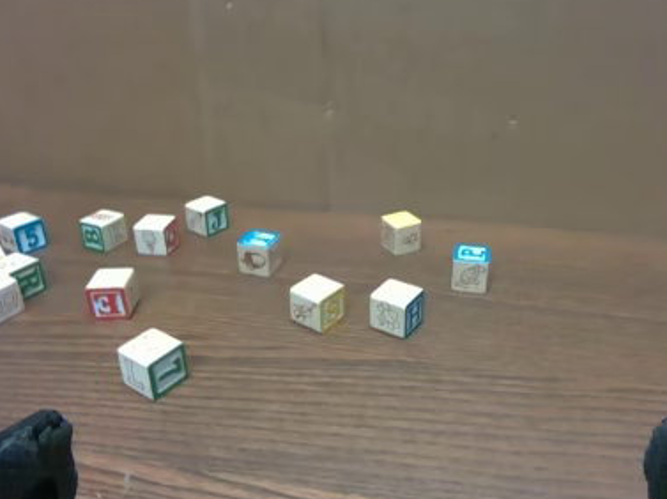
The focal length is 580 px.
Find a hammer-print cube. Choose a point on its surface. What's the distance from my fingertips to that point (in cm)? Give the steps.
Where the fingertips would meet: at (372, 444), depth ≈ 9.5 cm
Hammer-print cube: at (114, 294), depth ≈ 44.5 cm
Ahead = object depth - fingertip depth = 44.5 - 9.5 = 35.0 cm
Right of the fingertips ≈ -20.1 cm
Down from the fingertips ≈ 1.3 cm
Straight-line distance = √(ahead² + right² + down²) = √(35.0² + (-20.1)² + 1.3²) = 40.4 cm
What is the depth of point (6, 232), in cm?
54.2
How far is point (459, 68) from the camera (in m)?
0.568
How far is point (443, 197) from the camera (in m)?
0.629
